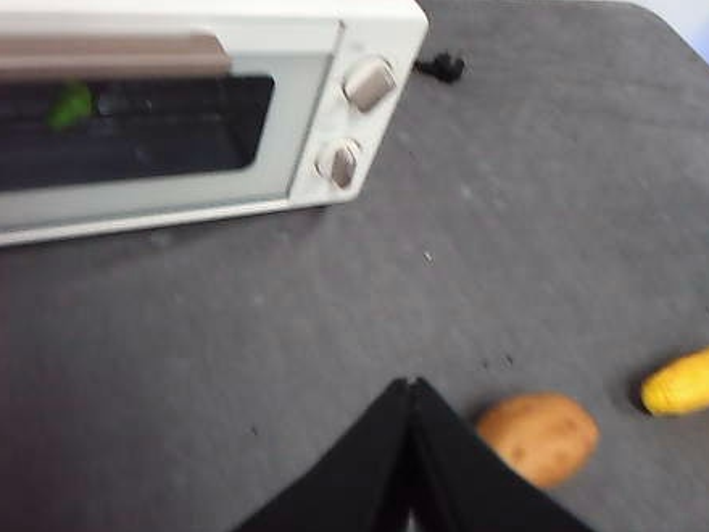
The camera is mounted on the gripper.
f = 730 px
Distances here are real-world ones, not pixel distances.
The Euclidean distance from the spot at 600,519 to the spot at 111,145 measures 0.413 m.
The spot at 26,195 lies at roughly 0.472 m from the camera.
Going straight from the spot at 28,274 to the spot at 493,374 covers 0.340 m.
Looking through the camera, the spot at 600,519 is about 0.509 m away.
